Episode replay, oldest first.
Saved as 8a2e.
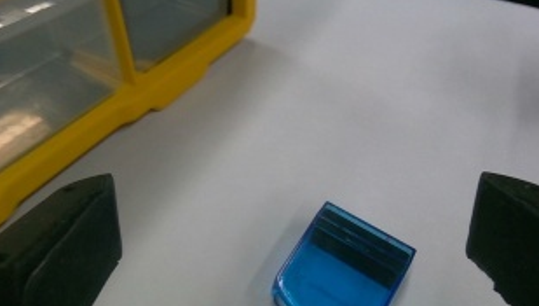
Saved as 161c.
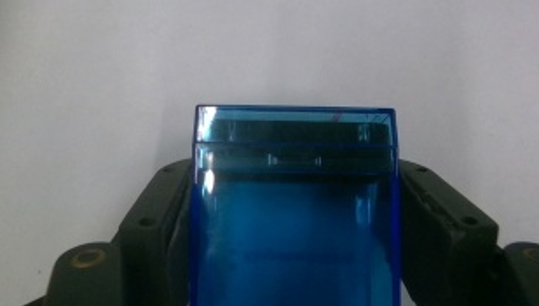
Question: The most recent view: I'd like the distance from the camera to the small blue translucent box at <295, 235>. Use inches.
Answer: 3.1 in

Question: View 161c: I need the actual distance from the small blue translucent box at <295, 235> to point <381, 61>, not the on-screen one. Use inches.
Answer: 2.9 in

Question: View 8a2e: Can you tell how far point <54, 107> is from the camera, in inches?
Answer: 8.1 in

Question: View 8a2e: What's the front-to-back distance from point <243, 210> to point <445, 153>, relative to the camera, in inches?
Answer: 1.9 in

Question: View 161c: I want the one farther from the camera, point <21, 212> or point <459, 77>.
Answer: point <459, 77>

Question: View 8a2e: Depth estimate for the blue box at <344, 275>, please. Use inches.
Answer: 7.0 in

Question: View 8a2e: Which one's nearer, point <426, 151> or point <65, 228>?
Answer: point <65, 228>

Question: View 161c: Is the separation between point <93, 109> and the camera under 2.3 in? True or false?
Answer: false

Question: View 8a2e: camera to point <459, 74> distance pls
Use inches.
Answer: 13.1 in

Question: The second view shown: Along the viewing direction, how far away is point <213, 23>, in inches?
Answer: 4.9 in

